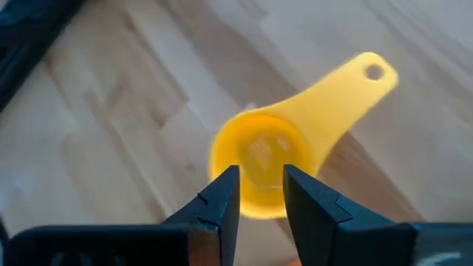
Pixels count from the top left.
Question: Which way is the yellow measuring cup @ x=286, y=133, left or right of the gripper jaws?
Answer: I'd say right.

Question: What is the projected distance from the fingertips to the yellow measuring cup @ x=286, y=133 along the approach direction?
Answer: That'd be 62 millimeters.

